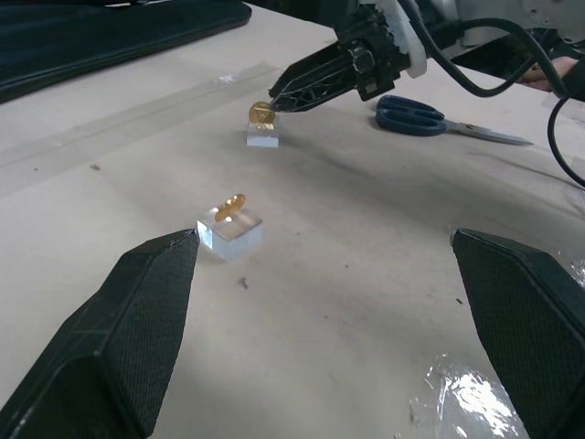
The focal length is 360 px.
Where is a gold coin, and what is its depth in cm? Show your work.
Location: (260, 113)
Opposite edges: (249, 112), (274, 112)
Span in the image = 274 − 249 = 25 px
Actual span ≈ 2.2 cm
Depth = focal length × actual span ÷ span in the image = 360 × 2.2 ÷ 25 = 31.7 cm
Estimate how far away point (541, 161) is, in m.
0.359
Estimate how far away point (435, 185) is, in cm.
30.7
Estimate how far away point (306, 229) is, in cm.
24.8
